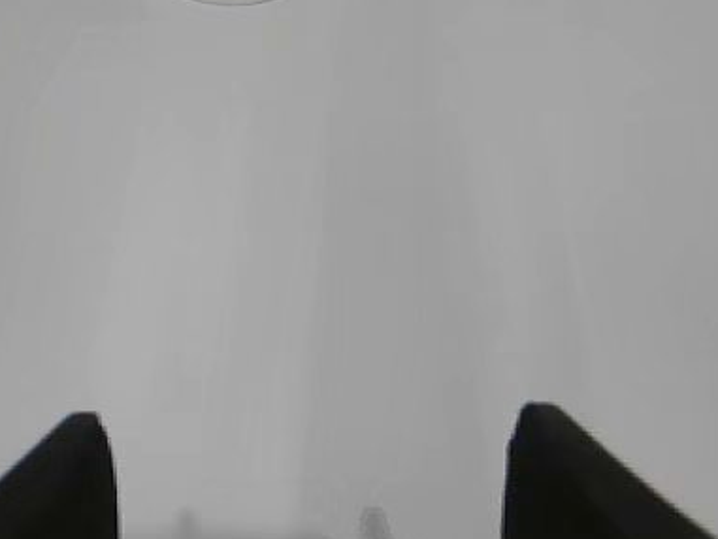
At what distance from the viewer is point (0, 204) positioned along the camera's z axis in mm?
349

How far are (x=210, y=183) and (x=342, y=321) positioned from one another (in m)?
0.08

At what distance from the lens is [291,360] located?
31.8cm

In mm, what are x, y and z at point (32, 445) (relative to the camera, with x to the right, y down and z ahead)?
(-105, 57, 294)

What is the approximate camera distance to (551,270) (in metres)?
0.35

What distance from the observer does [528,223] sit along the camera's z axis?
0.36m

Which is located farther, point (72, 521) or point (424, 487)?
point (424, 487)

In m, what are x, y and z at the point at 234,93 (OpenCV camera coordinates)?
(-0.053, -0.074, 0.391)

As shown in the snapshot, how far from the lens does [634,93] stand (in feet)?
1.33

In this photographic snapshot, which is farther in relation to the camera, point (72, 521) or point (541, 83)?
point (541, 83)

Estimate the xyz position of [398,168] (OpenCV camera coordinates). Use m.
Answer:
(0.016, -0.040, 0.372)

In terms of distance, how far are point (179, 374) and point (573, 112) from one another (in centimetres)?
20.0

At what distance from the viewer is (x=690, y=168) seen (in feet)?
1.25

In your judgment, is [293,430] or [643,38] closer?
[293,430]

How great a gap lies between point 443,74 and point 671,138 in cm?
9.8

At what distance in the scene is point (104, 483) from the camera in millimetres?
110

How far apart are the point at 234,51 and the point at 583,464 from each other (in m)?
0.34

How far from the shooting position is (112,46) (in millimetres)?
405

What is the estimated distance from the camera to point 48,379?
30.8 cm

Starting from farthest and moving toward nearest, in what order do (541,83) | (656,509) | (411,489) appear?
(541,83) > (411,489) > (656,509)

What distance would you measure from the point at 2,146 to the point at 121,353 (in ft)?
0.36

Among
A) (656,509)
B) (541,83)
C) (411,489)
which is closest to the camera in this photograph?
(656,509)

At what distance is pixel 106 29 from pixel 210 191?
0.351 feet
